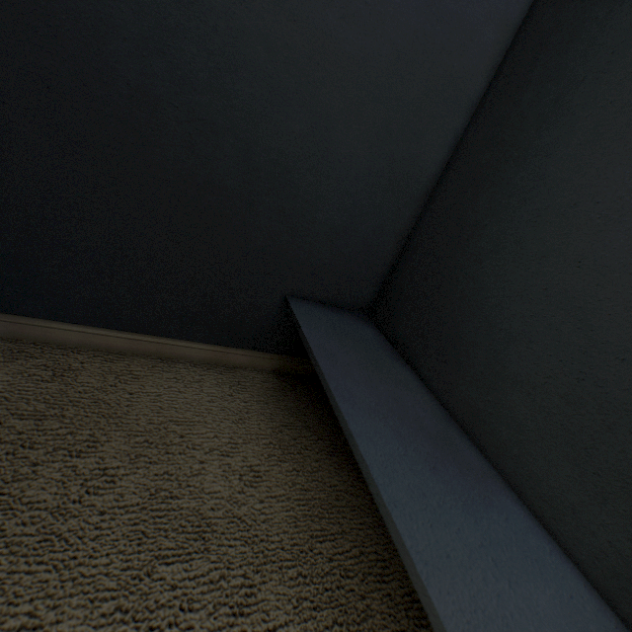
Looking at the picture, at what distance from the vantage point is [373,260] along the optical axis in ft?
3.55

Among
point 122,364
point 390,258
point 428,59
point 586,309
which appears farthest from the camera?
point 390,258

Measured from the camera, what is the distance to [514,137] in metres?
0.79

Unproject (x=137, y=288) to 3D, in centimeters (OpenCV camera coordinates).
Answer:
(-50, -8, 89)

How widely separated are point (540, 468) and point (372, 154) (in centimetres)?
85

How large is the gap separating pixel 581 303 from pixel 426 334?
0.38 meters

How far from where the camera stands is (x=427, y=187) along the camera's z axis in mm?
1000

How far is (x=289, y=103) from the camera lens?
77 centimetres

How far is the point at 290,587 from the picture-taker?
62cm

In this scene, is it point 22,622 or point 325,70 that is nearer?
point 22,622

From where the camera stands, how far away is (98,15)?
61 cm

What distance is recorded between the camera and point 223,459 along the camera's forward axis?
0.80 metres

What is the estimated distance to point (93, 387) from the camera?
831 millimetres

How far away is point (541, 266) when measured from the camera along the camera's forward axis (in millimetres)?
672

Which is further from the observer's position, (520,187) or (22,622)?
(520,187)

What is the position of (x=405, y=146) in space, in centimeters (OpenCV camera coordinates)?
(26, -49, 91)

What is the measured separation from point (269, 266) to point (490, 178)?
2.14 feet

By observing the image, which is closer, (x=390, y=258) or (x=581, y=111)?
(x=581, y=111)

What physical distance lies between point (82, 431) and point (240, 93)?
859 millimetres

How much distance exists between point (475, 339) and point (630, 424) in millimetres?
314

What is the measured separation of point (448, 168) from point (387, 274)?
37 centimetres

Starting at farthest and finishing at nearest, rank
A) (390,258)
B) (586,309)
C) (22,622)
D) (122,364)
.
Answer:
1. (390,258)
2. (122,364)
3. (586,309)
4. (22,622)

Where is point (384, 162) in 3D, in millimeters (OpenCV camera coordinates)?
(200, -447, 919)
